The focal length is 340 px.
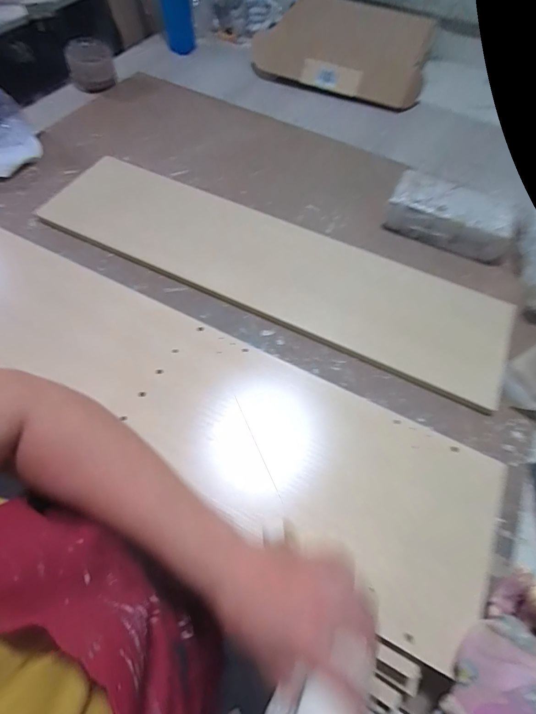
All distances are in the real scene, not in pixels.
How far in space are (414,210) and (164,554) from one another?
613 mm

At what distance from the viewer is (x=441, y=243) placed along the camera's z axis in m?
0.61

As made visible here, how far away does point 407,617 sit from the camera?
0.30 meters

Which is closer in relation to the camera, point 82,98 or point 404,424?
point 404,424

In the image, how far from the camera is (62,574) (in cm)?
19.6

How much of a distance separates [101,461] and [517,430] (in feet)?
1.66

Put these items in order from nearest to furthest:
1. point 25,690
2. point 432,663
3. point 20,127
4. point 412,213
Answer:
1. point 25,690
2. point 432,663
3. point 412,213
4. point 20,127

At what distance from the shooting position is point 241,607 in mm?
250

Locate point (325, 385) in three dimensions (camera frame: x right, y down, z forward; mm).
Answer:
(67, 33, 397)

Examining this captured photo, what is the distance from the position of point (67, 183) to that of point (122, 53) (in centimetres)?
57.3

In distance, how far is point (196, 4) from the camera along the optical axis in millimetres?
961

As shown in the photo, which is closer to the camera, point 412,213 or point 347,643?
point 347,643

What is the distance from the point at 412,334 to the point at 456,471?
8.15 inches

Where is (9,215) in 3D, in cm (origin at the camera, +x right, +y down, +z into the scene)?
(-47.9, -26.2, 63.5)

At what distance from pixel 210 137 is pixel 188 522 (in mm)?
780

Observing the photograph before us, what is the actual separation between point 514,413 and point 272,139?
2.268ft

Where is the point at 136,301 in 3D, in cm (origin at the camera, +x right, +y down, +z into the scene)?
(-17.1, -7.2, 44.5)

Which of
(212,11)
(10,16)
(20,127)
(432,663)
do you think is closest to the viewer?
(432,663)

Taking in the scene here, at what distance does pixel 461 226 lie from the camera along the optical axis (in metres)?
0.57

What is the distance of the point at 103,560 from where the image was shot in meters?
0.24

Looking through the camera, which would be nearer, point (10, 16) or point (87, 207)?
point (87, 207)

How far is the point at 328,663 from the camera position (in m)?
0.24

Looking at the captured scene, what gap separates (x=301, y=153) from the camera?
73.0 centimetres
